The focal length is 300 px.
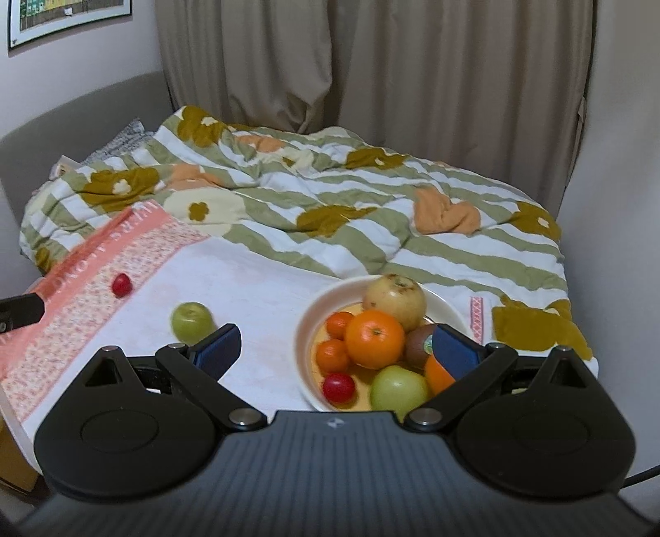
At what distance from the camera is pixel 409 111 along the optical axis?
1.234m

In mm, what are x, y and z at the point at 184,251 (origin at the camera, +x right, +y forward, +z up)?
(-238, 453, 4)

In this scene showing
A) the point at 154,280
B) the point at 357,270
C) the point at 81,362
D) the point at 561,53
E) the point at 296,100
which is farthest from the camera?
the point at 296,100

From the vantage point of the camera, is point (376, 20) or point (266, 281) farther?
point (376, 20)

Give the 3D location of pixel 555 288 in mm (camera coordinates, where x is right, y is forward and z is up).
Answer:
(551, 619, -85)

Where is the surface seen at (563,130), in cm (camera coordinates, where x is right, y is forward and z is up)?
(94.1, 92.1, 50.4)

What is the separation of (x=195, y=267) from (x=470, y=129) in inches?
48.07

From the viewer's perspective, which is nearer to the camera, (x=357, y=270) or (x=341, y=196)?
(x=357, y=270)

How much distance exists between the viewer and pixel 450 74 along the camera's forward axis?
1.038 m

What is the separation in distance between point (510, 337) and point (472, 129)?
1.020 m

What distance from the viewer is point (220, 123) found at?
1.097 metres

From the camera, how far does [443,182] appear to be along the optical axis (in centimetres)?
103.8

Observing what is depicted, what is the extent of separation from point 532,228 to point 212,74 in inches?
63.20

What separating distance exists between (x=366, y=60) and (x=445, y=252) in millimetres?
905

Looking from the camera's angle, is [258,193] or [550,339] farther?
[258,193]

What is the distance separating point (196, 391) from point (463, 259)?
0.768m

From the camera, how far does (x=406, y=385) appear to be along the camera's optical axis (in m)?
0.242

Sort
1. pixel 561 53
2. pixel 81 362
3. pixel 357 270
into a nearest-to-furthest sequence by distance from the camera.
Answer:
pixel 81 362 → pixel 357 270 → pixel 561 53

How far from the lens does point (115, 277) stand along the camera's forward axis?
36.7 centimetres

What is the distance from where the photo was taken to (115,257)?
430mm

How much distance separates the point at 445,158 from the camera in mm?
1276

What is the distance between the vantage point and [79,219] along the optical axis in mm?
791

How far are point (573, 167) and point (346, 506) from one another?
53.70 inches
